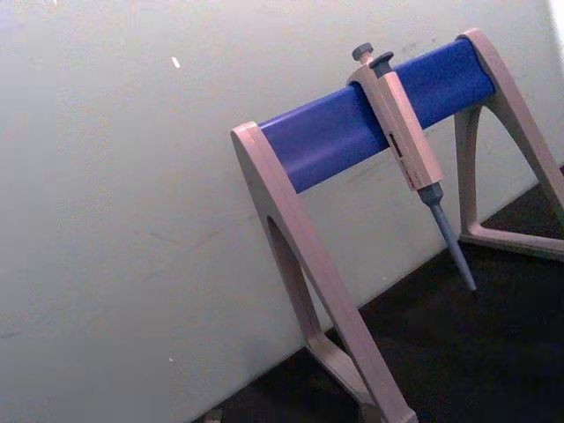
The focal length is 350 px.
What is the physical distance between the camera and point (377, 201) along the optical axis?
43.2 centimetres

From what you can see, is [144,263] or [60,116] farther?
[144,263]

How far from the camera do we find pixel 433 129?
1.460ft

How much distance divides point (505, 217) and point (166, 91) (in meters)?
0.407

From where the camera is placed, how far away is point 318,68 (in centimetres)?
38.6

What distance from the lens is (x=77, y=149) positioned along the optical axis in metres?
0.323

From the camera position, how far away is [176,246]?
367 millimetres

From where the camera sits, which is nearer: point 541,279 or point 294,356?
point 541,279

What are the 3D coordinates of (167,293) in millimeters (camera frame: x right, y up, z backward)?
(-124, -93, -372)

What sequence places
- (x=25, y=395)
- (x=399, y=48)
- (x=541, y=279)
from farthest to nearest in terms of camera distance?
(x=399, y=48) > (x=25, y=395) > (x=541, y=279)

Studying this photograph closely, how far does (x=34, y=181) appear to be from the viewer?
31.5 centimetres

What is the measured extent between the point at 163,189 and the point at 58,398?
239 millimetres

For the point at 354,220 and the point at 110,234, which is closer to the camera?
the point at 110,234

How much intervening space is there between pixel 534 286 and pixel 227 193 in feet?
0.970

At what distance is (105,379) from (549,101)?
0.676 meters

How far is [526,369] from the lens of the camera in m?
0.225

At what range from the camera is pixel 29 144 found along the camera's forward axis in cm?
30.9

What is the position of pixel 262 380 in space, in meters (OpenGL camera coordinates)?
(-0.022, -0.182, -0.361)

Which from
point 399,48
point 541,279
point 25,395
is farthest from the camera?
point 399,48

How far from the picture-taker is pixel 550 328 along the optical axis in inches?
9.77

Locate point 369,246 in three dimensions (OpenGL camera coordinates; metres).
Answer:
(0.108, -0.050, -0.435)

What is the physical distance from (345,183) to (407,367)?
21.0 centimetres

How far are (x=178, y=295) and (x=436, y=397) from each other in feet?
0.859
